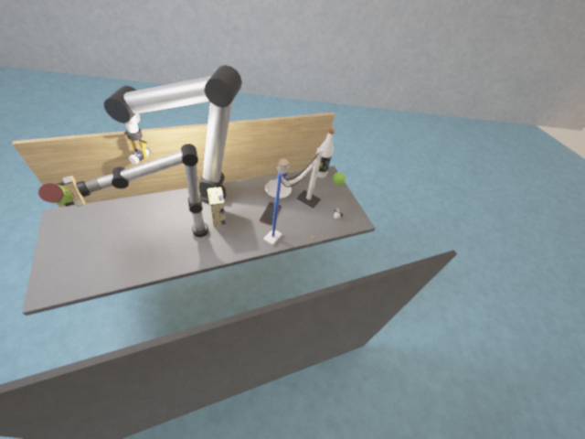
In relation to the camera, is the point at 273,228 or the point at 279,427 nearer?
the point at 273,228

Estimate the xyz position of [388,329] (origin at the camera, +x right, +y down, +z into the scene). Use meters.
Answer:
(0.675, 0.771, 2.028)

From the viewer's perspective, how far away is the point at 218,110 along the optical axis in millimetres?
1102

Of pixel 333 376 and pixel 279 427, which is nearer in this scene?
pixel 279 427

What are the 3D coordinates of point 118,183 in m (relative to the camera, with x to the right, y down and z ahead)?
(-0.636, -0.132, 1.057)

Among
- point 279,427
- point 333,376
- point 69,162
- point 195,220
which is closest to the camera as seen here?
point 195,220

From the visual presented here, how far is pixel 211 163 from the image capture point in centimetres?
130.9

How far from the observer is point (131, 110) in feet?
3.840

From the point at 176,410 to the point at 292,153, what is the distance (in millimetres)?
1522

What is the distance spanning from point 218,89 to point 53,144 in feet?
2.802

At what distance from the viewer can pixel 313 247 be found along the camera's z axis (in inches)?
94.50

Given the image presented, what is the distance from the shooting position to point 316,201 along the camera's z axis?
61.92 inches

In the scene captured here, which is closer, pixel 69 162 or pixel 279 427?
pixel 69 162

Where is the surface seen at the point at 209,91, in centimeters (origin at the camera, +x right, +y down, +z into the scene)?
(-29.4, -45.7, 103.1)

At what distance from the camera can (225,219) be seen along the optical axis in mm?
1389

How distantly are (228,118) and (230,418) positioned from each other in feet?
5.136

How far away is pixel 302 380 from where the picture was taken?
1757 millimetres

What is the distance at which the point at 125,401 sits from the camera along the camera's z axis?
3.388 ft

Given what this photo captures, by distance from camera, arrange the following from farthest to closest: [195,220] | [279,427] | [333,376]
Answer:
1. [333,376]
2. [279,427]
3. [195,220]

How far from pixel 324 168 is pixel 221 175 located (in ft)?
1.914

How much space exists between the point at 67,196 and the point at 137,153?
469 millimetres

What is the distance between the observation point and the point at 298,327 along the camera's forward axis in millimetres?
1082

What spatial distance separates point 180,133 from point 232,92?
0.555 meters
